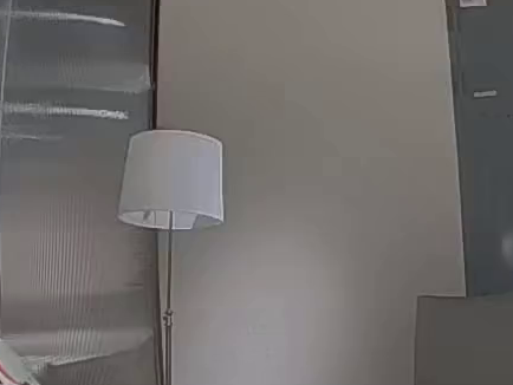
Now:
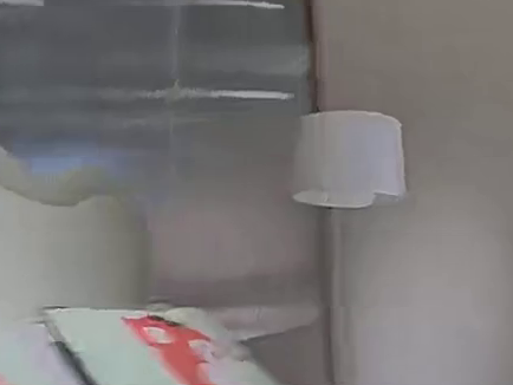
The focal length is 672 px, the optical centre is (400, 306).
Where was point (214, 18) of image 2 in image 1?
[51, 32]
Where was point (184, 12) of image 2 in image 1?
[16, 25]
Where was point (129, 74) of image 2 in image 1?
out of view
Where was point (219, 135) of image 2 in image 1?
[43, 152]
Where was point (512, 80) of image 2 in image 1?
[349, 104]
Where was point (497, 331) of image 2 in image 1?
[326, 356]
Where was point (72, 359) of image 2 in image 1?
out of view
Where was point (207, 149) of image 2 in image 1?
[29, 166]
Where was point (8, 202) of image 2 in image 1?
out of view
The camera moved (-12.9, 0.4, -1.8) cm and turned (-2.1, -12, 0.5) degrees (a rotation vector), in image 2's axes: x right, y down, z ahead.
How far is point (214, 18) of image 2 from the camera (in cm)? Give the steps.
Same point in image 1: (51, 32)
Lens distortion: too large to triangulate
Depth: about 217.0 cm
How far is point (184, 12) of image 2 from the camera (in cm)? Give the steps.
Same point in image 1: (16, 25)
Lens distortion: too large to triangulate
Depth: about 197.8 cm
